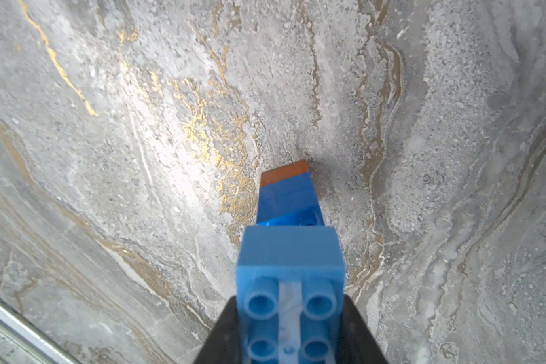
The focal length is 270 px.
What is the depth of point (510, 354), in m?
0.26
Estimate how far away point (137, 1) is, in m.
0.15
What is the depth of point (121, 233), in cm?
19.0
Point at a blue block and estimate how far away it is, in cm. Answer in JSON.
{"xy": [291, 271], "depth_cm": 7.7}
